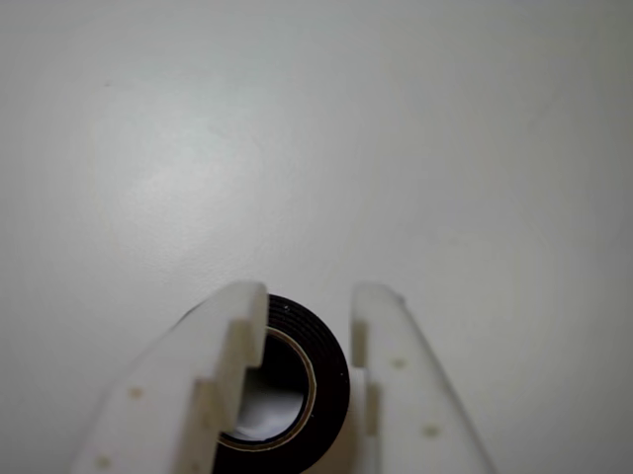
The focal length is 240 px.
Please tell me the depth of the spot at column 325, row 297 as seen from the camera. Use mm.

202 mm

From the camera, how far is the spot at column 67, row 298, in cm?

18.7 cm

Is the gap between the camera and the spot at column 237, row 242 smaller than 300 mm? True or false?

true

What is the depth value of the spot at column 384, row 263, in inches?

8.2 in

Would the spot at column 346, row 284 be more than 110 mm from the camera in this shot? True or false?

true

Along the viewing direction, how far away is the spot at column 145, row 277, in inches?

7.8 in

